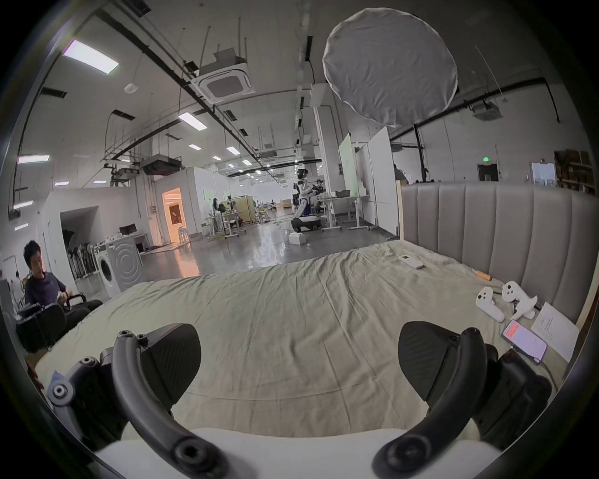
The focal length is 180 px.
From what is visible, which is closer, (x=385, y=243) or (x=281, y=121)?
(x=385, y=243)

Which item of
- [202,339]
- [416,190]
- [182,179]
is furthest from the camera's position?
[182,179]

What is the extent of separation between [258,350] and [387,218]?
119.81 inches

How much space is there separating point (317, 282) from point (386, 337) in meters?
0.391

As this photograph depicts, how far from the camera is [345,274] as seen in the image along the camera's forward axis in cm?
74.3

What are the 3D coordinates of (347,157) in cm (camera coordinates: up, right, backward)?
(197.7, 114.2, -383.4)

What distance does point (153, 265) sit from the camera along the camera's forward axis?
3532 mm

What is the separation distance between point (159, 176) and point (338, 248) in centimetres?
809.1

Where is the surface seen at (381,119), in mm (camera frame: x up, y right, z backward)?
(822, 555, -946)

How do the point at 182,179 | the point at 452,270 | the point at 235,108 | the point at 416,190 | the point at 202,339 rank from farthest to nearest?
the point at 182,179 → the point at 235,108 → the point at 416,190 → the point at 452,270 → the point at 202,339

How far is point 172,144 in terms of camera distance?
530.3 cm

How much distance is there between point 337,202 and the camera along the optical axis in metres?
5.416

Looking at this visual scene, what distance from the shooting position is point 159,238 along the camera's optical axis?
19.667 ft

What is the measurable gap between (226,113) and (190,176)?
2933mm

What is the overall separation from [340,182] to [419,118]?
4983mm

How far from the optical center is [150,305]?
63.6 centimetres

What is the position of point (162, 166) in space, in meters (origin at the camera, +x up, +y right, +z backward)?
(2.832, -5.290, -5.089)

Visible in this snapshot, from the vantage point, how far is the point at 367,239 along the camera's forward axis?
2914mm

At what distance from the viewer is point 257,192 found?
291.70 inches

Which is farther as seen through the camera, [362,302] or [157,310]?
[157,310]

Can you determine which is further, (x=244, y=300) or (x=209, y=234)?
(x=209, y=234)

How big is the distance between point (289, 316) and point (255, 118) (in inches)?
307.60

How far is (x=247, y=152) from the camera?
23.608ft
